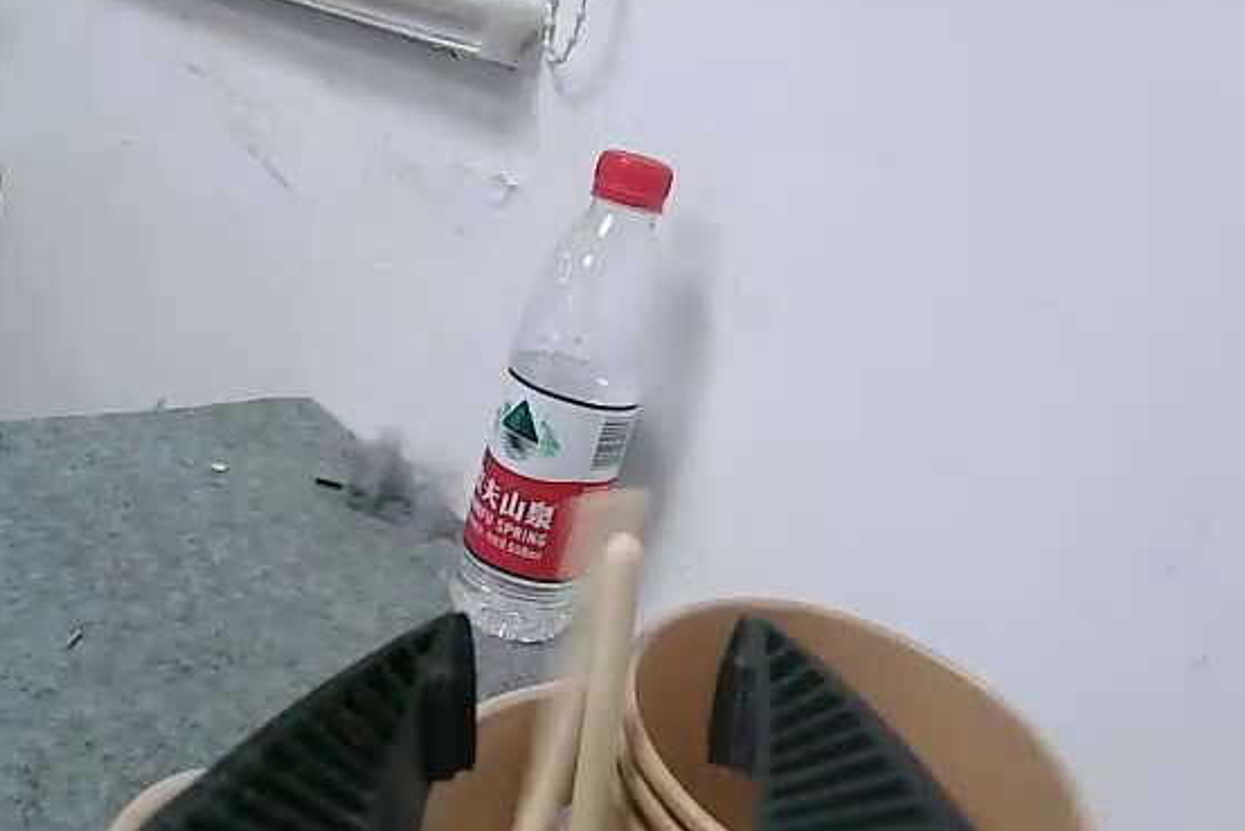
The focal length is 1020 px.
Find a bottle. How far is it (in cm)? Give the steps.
Position in the image: (572, 415)
Edge pixels: (504, 639), (636, 155)
Size in pixels = √((636 − 504)² + (639 − 155)²) = 502 px
True size ≈ 21.4 cm
Distance from the camera = focal length × true size ÷ size in pixels = 1020 × 21.4 ÷ 502 = 43.5 cm
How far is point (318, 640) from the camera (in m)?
0.426
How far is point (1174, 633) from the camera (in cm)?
33.6
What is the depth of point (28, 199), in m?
0.877
